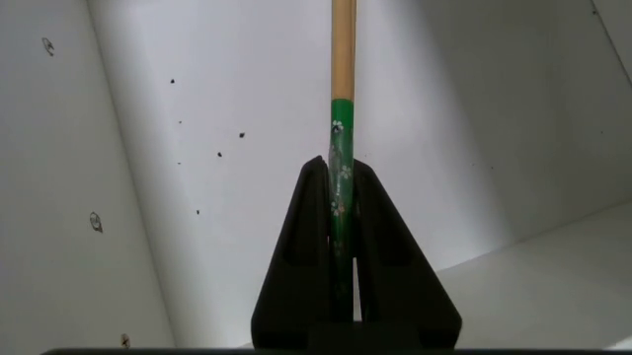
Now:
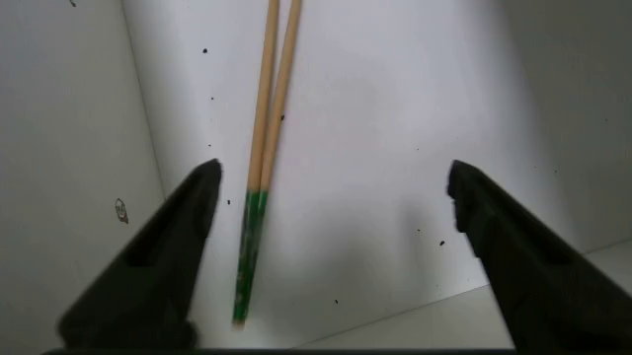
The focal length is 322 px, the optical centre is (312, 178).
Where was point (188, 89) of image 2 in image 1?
[160, 115]
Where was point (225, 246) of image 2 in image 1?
[195, 249]
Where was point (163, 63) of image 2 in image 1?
[138, 94]
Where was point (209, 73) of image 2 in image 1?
[178, 101]
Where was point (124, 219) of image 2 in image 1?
[99, 229]
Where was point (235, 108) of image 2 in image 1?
[201, 130]
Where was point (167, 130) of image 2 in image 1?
[142, 151]
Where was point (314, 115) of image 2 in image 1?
[269, 133]
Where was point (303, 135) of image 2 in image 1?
[260, 150]
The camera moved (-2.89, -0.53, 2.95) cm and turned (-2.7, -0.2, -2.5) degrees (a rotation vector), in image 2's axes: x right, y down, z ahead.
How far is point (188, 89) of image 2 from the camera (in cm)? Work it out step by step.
In image 1: (160, 115)
Lens distortion: small
Corrected for the turn = (160, 115) rotated by (2.7, 0.2, 2.5) degrees = (163, 93)
Shift in x = 163 - 188 = -25 px
Pixels from centre = 163 - 312 = -149 px
Depth = (focal length * move right - pixels from centre * move ahead) / shift = (322 * (-2.89) - (-149) * 2.95) / (-25) = (-930.58 - (-439.55)) / (-25) = -491.03 / (-25) = 19.6 cm
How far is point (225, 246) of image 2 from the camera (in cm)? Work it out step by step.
In image 1: (195, 249)
Lens distortion: small
Corrected for the turn = (195, 249) rotated by (2.7, 0.2, 2.5) degrees = (195, 228)
Shift in x = 195 - 225 = -30 px
Pixels from centre = 195 - 312 = -117 px
Depth = (focal length * move right - pixels from centre * move ahead) / shift = (322 * (-2.89) - (-117) * 2.95) / (-30) = (-930.58 - (-345.15)) / (-30) = -585.43 / (-30) = 19.5 cm
